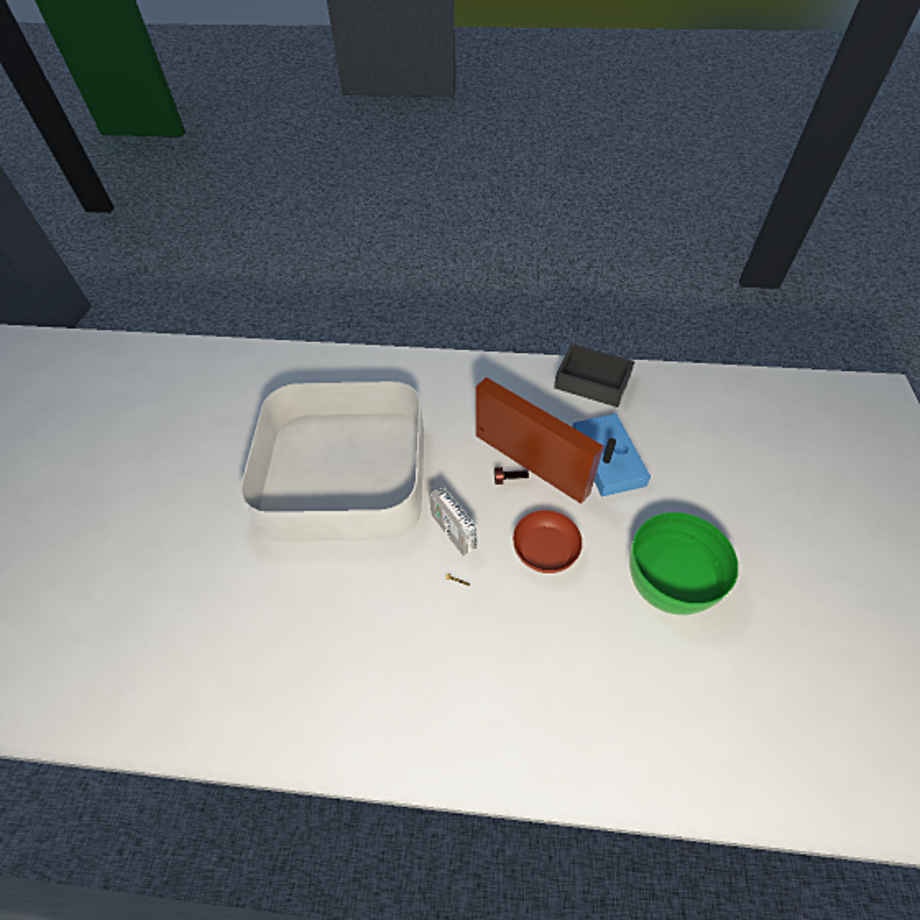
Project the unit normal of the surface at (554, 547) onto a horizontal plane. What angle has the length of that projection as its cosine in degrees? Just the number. 90
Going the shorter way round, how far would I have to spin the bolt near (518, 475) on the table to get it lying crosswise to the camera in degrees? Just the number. 3
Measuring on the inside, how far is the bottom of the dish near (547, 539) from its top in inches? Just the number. 0.8
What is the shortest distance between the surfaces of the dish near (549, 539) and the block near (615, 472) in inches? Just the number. 2.7
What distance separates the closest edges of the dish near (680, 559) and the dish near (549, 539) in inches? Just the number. 2.1
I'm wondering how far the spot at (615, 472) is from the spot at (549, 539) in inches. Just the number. 5.0
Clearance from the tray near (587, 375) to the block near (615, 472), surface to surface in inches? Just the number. 1.3
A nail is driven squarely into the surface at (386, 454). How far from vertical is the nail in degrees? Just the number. 0
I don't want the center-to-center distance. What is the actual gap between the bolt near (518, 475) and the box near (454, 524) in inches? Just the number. 2.8
